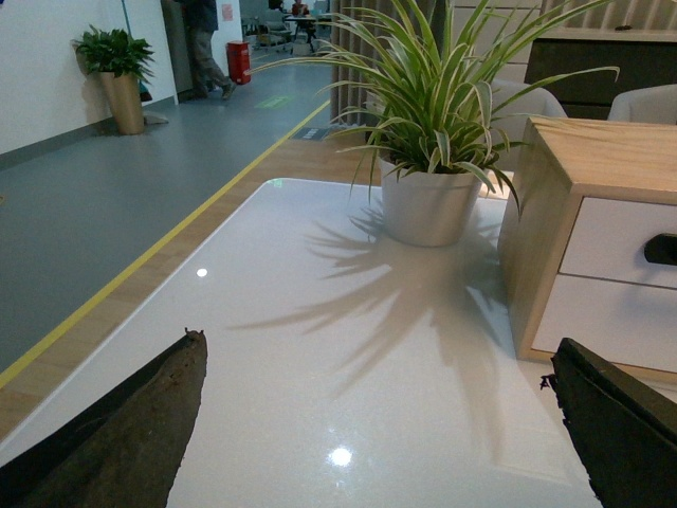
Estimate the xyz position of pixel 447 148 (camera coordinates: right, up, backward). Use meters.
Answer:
(0.133, 0.134, -0.509)

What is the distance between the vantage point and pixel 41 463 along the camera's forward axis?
6.0 cm

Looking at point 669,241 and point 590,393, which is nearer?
point 590,393

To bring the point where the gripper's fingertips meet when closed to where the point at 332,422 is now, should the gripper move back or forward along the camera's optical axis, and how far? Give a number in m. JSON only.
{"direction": "forward", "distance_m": 0.301}

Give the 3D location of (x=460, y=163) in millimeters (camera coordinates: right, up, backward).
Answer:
(168, 132, -577)

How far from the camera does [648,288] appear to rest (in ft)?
1.30

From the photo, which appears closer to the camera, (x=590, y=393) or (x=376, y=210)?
(x=590, y=393)

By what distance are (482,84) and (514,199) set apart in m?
0.22

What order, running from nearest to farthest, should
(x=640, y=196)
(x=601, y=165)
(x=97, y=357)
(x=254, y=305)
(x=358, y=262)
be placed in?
(x=640, y=196) < (x=601, y=165) < (x=97, y=357) < (x=254, y=305) < (x=358, y=262)

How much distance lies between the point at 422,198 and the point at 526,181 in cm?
15.0

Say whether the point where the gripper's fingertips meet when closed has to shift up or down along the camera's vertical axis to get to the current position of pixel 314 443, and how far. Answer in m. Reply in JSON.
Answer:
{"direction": "down", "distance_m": 0.146}

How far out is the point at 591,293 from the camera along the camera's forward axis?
1.351ft

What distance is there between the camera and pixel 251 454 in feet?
1.22

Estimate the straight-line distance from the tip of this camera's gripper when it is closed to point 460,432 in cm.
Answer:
34.2

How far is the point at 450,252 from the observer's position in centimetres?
68.2

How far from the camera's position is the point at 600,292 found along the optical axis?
0.41 metres

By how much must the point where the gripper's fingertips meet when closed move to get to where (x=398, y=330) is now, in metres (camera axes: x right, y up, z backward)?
(0.065, -0.066, -0.418)

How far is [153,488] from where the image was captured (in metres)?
0.08

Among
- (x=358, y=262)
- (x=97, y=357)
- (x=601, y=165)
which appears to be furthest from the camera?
(x=358, y=262)

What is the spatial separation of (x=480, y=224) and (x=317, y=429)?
0.51m

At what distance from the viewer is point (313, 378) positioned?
0.45 meters

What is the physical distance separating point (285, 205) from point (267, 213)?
0.04 m

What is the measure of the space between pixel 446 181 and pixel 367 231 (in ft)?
0.58

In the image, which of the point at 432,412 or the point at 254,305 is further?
the point at 254,305

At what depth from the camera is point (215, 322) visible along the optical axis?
52.7 centimetres

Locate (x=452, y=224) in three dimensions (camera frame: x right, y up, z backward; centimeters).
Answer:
(18.1, 5.5, -67.0)

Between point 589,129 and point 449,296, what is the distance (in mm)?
275
